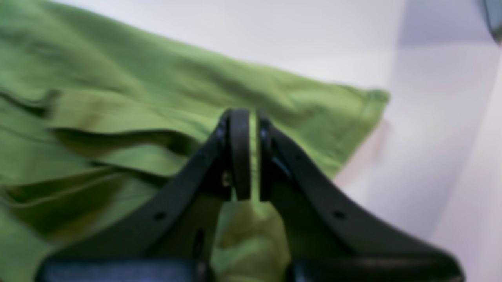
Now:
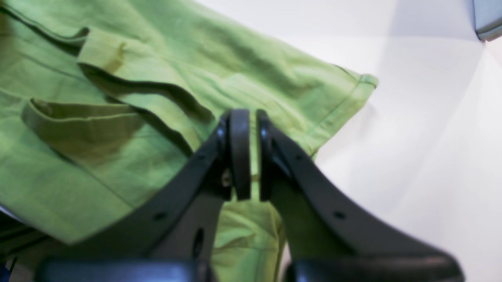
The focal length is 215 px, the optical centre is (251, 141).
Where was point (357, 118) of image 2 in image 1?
[370, 137]
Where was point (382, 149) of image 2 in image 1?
[406, 169]
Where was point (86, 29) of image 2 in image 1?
[58, 90]
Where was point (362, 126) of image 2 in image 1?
[378, 146]
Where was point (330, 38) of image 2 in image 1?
[326, 52]
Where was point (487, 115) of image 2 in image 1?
out of view
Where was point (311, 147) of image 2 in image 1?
hidden
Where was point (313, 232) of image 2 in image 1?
on the gripper
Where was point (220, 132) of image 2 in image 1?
on the gripper
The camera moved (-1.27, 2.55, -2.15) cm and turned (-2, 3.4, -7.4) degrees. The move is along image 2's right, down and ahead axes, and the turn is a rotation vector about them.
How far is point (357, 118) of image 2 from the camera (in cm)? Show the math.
Match in image 1: (370, 137)
Lens distortion: small
With the camera's turn undone = (370, 137) rotated by (2, -3.4, 7.4) degrees = (354, 144)
Parallax in y = 144 - 118 = 26 px
Pixels from centre = 144 - 141 = 3 px
Depth = (focal length * move down - pixels from centre * move ahead) / parallax = (215 * 2.55 - 3 * (-2.15)) / 26 = (548.25 - (-6.45)) / 26 = 554.7 / 26 = 21.3 cm
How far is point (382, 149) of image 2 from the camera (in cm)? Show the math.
Match in image 1: (406, 169)
Lens distortion: small
With the camera's turn undone = (406, 169) rotated by (2, -3.4, 7.4) degrees = (383, 179)
Parallax in y = 179 - 149 = 30 px
Pixels from centre = 179 - 141 = 38 px
Depth = (focal length * move down - pixels from centre * move ahead) / parallax = (215 * 2.55 - 38 * (-2.15)) / 30 = (548.25 - (-81.7)) / 30 = 629.95 / 30 = 21.0 cm
